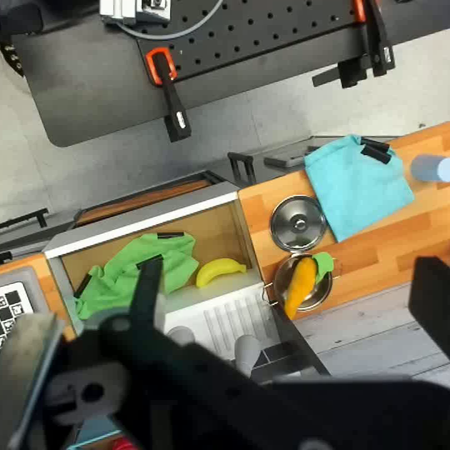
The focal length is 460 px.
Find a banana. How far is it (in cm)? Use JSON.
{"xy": [219, 272], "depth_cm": 84.6}
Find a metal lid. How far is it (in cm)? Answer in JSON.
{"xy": [299, 223], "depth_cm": 76.1}
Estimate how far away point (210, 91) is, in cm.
69.3
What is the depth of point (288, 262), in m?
0.768
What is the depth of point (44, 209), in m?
1.309
